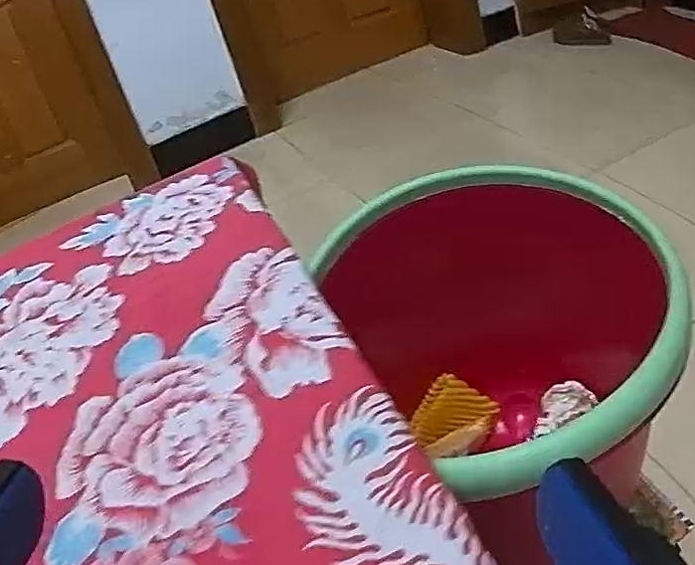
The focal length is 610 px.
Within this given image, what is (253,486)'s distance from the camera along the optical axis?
253mm

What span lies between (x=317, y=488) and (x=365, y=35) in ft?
7.500

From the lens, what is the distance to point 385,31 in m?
2.306

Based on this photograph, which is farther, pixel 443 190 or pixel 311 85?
pixel 311 85

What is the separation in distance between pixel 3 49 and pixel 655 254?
2.057 metres

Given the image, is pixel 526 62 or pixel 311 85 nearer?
pixel 526 62

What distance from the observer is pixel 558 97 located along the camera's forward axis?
176.3 centimetres

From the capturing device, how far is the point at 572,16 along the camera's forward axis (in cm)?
222.7

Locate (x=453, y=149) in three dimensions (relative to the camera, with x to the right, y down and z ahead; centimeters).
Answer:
(29.6, -36.3, 163.9)

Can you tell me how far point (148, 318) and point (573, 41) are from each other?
86.77 inches

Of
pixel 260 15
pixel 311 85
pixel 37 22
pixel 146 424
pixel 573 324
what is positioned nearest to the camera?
pixel 146 424

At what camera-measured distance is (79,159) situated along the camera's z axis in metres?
1.982

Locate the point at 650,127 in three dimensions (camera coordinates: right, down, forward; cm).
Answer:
(84.4, -42.3, 150.3)

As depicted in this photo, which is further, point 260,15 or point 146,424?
point 260,15

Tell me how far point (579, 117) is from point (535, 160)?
289mm

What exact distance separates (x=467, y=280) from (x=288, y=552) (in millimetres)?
294

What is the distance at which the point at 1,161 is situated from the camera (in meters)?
1.906

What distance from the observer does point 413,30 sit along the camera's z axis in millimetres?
2357

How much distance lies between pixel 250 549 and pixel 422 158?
1.491m

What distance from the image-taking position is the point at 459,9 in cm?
215.6

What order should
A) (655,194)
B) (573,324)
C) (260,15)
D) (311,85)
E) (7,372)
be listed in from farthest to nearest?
(311,85) > (260,15) > (655,194) > (573,324) > (7,372)

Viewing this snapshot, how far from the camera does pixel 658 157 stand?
1377 mm

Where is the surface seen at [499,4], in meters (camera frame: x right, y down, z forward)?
(0.622, -1.096, 2.200)
